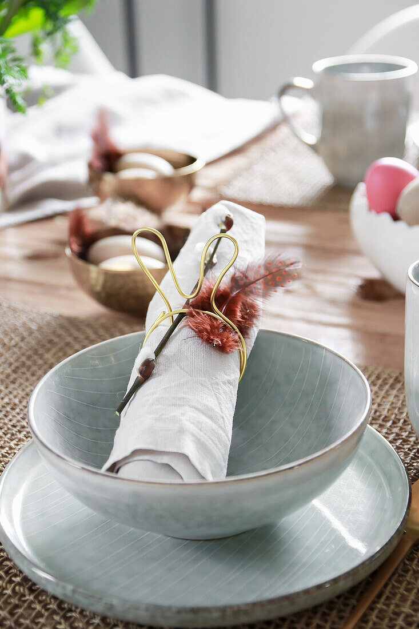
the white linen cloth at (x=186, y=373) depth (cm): 51
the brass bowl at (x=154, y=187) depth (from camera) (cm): 87
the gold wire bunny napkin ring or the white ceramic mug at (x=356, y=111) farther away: white ceramic mug
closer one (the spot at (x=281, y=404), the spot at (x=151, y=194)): spot at (x=281, y=404)
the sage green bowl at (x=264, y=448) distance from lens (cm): 55
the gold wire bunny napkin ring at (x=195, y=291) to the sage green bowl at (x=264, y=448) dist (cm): 9
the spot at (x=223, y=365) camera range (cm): 52
